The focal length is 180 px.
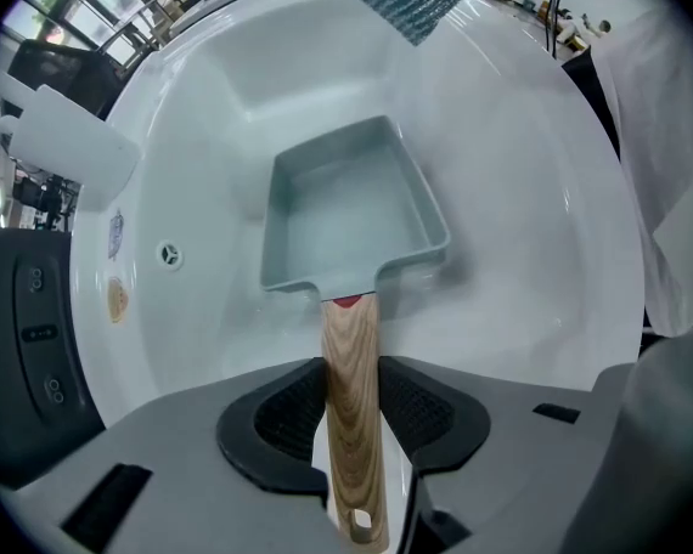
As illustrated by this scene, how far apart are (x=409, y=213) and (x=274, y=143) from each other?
0.24 metres

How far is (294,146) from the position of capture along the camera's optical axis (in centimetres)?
21.0

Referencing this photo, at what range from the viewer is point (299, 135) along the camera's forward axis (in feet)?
0.80

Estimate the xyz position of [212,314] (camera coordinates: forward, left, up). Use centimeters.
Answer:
(15.9, 13.3, -3.8)

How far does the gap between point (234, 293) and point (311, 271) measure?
9.7 centimetres

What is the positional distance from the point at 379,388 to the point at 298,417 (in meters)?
0.05

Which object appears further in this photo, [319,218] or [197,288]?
[319,218]

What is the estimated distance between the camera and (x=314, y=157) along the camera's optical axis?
0.729 ft

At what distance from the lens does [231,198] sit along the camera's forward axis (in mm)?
201

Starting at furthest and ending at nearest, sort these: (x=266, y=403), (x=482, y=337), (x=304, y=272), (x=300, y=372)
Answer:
(x=304, y=272), (x=482, y=337), (x=300, y=372), (x=266, y=403)

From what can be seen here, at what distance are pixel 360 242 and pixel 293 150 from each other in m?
0.17

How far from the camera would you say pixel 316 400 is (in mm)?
87

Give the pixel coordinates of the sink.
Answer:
(539, 201)

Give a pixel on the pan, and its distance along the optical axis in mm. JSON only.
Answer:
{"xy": [354, 221], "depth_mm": 190}

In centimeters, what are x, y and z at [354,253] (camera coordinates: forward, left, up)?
(17.6, -0.8, 2.3)

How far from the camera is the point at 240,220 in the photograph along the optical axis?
8.37 inches

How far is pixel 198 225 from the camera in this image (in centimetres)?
15.6

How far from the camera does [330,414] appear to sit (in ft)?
0.31

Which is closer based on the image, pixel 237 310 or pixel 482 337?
pixel 482 337
